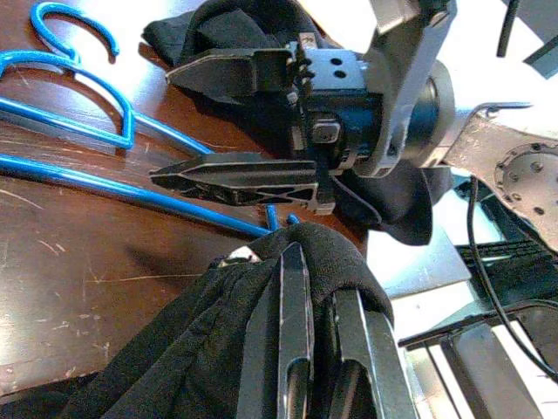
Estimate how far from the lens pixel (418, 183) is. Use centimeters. 34.5 cm
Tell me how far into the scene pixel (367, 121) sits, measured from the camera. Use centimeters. 16.0 cm
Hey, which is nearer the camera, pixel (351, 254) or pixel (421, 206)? Pixel (351, 254)
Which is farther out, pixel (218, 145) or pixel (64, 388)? Pixel (218, 145)
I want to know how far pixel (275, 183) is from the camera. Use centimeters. 15.5 cm
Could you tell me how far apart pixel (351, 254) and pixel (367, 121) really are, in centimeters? 8.6 cm
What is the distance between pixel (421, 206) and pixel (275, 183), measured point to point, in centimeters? 24.1 cm
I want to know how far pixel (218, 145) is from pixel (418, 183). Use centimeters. 19.6 cm
